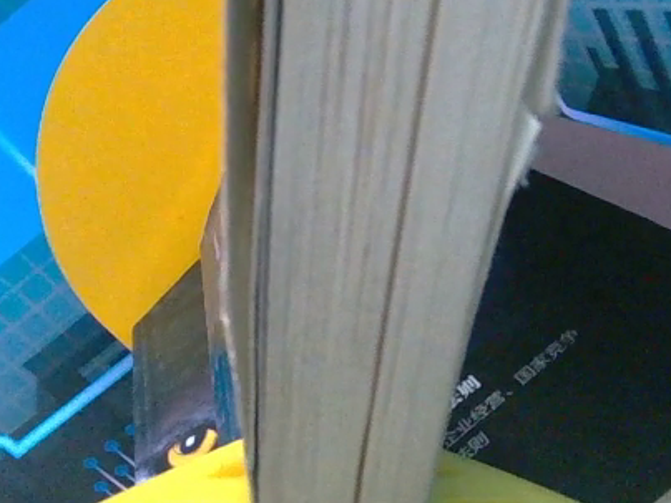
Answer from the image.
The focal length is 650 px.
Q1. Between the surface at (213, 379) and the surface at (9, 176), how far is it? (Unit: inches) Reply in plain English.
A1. The straight-line distance between the surface at (9, 176) and the surface at (213, 379) is 24 inches.

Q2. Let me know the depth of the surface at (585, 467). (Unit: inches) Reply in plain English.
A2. The camera depth at the surface at (585, 467) is 4 inches.

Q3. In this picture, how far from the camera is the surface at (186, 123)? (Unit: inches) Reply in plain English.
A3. Measured from the camera, the surface at (186, 123) is 10 inches away.

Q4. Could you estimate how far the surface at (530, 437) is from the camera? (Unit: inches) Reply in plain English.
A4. From the lens, the surface at (530, 437) is about 4 inches away.

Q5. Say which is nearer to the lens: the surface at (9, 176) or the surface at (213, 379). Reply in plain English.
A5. Looking at the surface at (9, 176) and the surface at (213, 379), the camera sits closer to the surface at (213, 379).

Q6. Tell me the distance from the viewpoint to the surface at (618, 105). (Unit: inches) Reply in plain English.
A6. The z-distance from the camera to the surface at (618, 105) is 26 inches.

